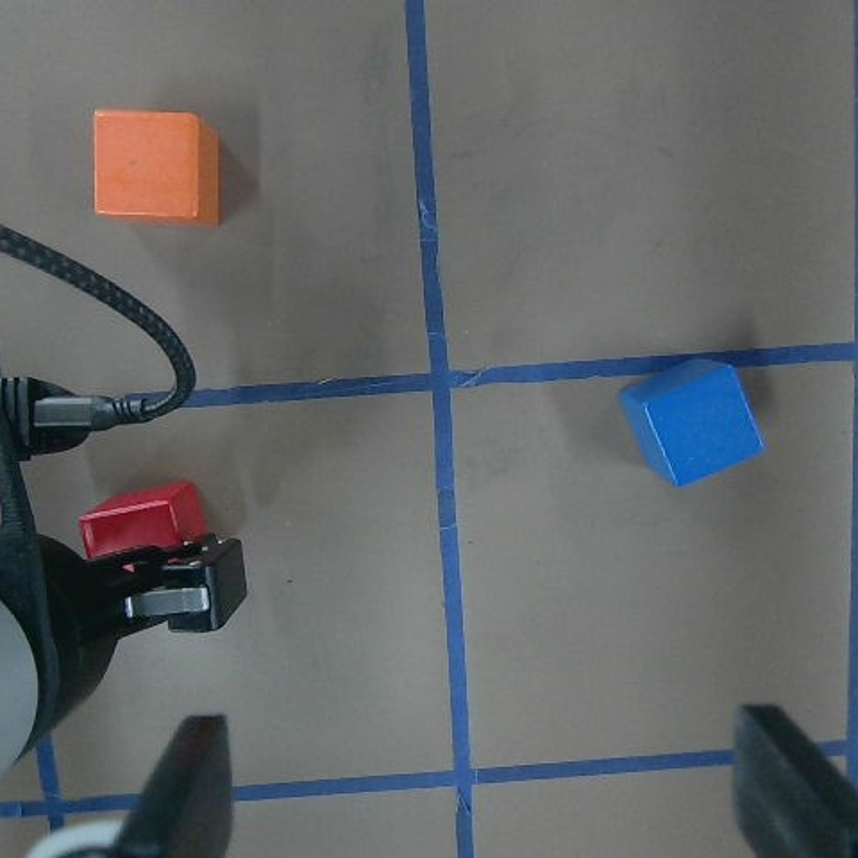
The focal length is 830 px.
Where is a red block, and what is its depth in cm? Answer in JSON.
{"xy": [163, 517], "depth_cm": 41.9}
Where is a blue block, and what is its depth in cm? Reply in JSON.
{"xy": [690, 419], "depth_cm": 41.6}
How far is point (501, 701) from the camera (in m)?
0.49
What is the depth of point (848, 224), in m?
0.45
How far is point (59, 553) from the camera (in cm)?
29.4
